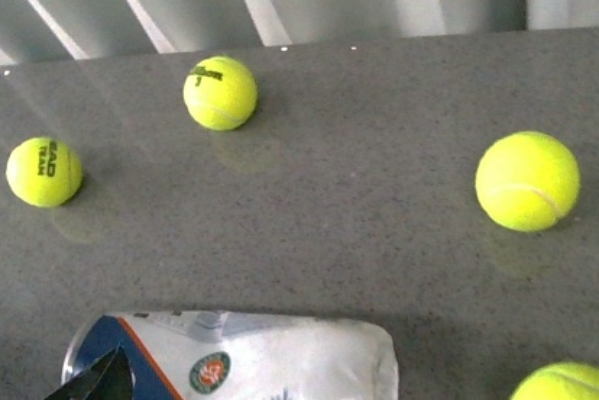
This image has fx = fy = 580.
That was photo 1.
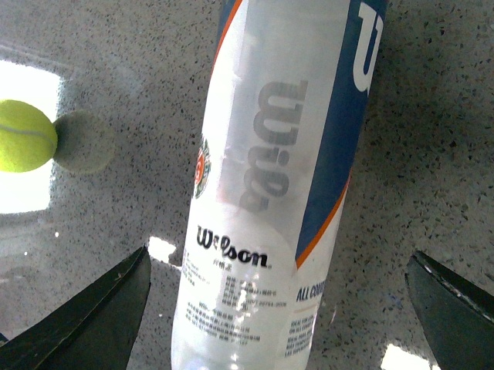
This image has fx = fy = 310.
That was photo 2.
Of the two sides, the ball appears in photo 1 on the right.
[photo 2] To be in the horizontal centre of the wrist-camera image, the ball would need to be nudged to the right.
